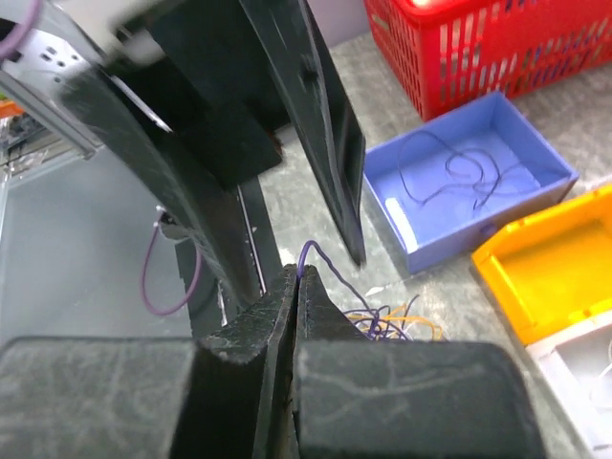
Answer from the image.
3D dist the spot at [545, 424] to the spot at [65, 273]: 75.4 cm
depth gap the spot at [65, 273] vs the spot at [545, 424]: 26.0 cm
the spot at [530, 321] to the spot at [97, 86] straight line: 45.0 cm
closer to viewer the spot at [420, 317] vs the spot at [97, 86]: the spot at [97, 86]
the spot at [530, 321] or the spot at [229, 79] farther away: the spot at [530, 321]
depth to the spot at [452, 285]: 49.4 cm
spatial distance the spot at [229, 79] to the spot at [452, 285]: 41.9 cm
